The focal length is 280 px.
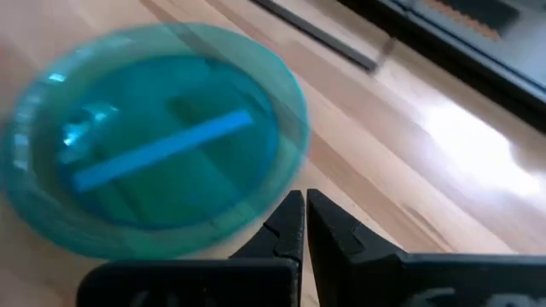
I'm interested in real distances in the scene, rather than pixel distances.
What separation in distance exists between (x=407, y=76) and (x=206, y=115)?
0.15 meters

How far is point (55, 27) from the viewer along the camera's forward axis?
20.1cm

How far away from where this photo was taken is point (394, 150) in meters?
0.17

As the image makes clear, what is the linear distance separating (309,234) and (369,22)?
218mm

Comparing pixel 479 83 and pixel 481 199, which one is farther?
pixel 479 83

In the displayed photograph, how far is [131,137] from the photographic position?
0.16 meters

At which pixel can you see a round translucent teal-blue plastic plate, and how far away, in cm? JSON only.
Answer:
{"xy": [153, 158], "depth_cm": 15.5}

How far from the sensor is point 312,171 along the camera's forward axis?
16.1cm

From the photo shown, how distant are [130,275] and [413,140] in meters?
0.18

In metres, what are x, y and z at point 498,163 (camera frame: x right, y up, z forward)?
(0.141, -0.006, 0.178)

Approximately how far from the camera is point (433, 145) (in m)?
0.18

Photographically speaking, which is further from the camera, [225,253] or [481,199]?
[481,199]

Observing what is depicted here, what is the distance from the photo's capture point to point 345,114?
0.19 metres

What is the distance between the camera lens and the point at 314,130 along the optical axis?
176mm

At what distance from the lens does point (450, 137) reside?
0.18m

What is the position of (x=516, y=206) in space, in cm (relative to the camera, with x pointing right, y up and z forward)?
(14.0, -3.2, 16.3)

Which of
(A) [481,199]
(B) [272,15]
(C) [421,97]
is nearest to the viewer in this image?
(A) [481,199]

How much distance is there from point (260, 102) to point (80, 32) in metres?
0.14
